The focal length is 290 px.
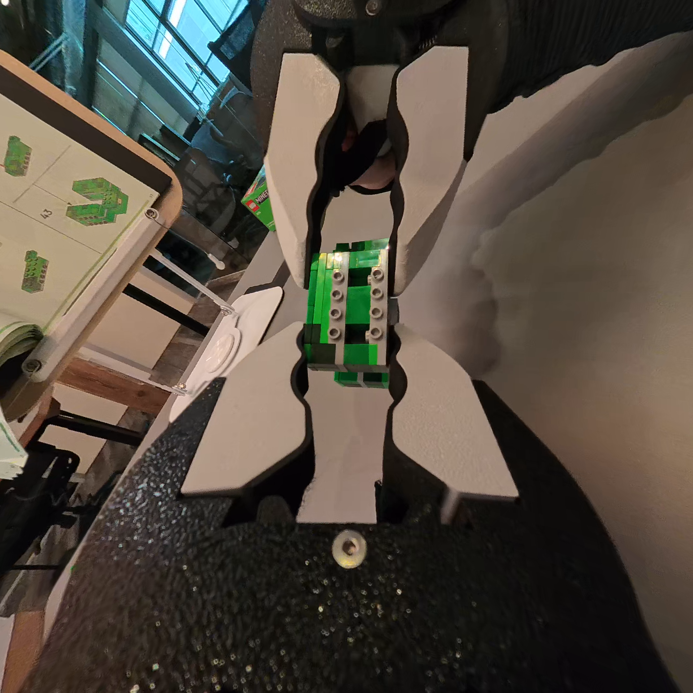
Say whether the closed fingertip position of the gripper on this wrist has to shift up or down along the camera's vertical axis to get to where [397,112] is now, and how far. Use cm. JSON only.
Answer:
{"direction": "up", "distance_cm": 8.1}

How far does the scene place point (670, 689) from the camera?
4.0 centimetres

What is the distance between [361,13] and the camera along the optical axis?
109 mm

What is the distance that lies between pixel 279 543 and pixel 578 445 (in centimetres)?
13.7

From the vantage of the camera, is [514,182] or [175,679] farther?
[514,182]

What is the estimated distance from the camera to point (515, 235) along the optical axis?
0.20 m

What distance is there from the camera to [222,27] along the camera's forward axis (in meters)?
3.85

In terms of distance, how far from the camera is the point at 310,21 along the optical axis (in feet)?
0.37

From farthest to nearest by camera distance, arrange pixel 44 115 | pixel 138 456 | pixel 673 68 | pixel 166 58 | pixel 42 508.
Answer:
1. pixel 166 58
2. pixel 42 508
3. pixel 138 456
4. pixel 44 115
5. pixel 673 68

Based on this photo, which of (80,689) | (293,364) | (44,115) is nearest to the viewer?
(80,689)

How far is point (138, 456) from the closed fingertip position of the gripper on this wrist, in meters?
0.48

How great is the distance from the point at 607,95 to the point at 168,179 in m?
0.43

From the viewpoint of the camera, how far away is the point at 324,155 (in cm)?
12.0

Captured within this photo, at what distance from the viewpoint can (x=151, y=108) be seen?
457.8 centimetres

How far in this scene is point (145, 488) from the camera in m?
0.06

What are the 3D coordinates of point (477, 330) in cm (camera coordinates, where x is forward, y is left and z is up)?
(18.6, -8.4, 1.0)

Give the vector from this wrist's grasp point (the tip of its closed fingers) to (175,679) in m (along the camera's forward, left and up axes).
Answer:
(-0.107, 0.022, -0.051)

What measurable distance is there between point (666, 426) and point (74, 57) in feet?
21.71

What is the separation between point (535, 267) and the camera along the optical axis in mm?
182

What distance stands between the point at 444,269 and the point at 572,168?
10.4 cm

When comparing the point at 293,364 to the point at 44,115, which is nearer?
the point at 293,364

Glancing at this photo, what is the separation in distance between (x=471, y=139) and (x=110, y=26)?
669.1cm

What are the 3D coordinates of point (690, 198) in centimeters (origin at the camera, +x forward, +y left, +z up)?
(14.6, -17.3, 7.4)

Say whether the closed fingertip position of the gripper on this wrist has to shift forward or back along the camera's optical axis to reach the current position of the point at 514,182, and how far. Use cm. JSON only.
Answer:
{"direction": "forward", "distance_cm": 8.6}

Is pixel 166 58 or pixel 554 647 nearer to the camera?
pixel 554 647

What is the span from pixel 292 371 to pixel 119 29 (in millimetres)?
6688

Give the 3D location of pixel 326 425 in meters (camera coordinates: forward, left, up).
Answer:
(0.231, 0.016, -0.063)
